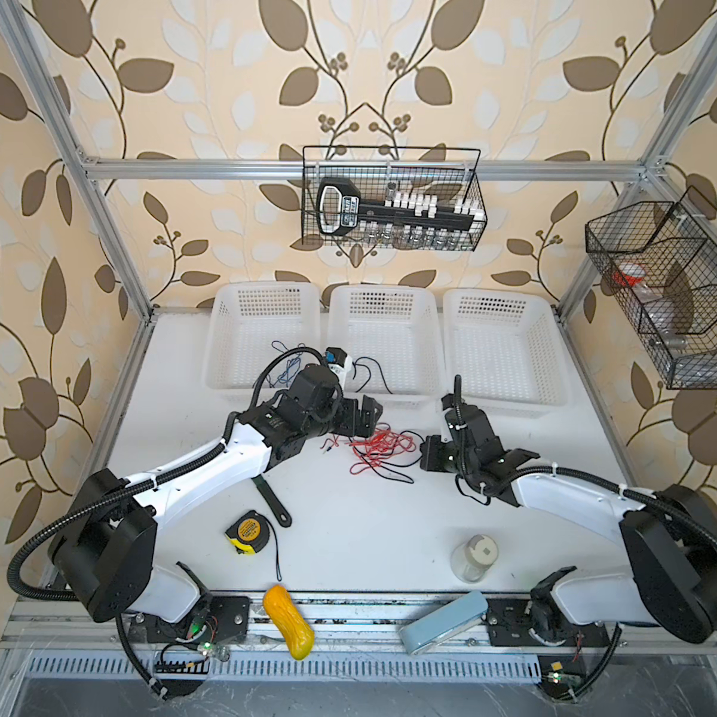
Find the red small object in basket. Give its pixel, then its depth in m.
(632, 281), 0.827 m
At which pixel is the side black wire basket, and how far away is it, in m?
(712, 314), 0.736 m
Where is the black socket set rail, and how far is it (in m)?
(342, 208), 0.854 m
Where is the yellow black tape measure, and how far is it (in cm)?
(251, 532), 81.9 cm
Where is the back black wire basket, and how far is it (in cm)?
(353, 196), 83.2 cm
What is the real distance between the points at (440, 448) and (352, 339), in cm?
43.3
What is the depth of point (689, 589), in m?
0.42
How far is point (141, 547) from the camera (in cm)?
42.1
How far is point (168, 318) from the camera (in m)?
1.22
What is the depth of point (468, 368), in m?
1.09
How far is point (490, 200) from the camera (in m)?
1.01
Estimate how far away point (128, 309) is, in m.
1.20
